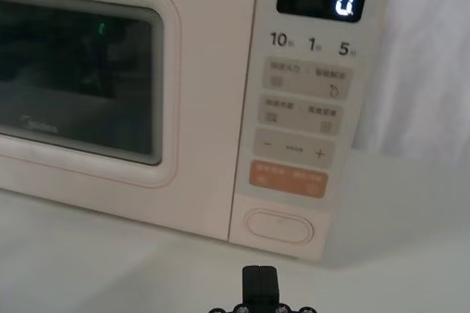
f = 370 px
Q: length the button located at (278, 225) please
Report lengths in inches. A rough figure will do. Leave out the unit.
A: 2
